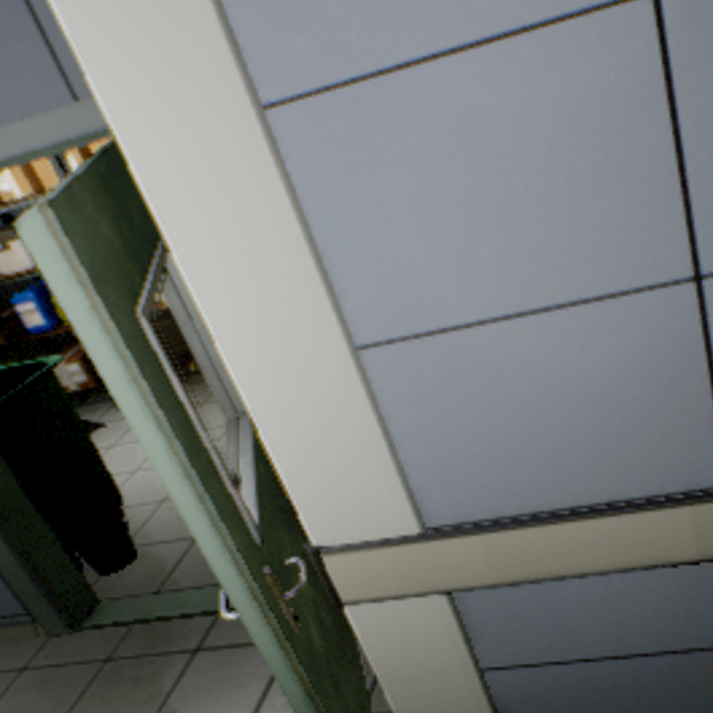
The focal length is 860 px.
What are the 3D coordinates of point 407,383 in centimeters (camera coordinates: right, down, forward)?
(12, 7, 193)

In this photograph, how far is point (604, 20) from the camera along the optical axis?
1.54 meters

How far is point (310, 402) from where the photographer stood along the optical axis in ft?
6.52

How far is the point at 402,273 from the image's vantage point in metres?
1.83

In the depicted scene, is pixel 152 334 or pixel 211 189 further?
pixel 152 334

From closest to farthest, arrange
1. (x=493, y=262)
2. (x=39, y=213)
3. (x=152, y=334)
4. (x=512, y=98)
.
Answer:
(x=512, y=98) < (x=493, y=262) < (x=39, y=213) < (x=152, y=334)

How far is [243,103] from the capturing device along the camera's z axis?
176cm

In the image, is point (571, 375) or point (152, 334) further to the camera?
point (152, 334)

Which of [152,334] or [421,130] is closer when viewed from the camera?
[421,130]

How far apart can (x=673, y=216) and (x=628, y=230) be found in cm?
9

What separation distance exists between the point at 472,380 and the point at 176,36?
82 centimetres

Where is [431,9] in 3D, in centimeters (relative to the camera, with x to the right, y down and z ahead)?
(15, -57, 162)

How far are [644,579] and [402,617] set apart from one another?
0.64m

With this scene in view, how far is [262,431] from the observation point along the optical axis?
2063 mm

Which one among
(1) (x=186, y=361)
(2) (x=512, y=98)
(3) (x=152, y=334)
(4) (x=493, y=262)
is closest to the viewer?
(2) (x=512, y=98)

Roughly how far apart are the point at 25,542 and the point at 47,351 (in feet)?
14.9

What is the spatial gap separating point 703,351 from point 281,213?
2.89ft

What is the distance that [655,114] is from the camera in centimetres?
156

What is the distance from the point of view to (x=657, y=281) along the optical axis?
167cm

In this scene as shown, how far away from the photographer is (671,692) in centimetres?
208

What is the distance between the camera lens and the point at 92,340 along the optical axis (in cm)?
195

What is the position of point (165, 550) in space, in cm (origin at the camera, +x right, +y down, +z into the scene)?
(-106, 113, 506)

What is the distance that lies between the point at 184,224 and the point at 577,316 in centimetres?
81
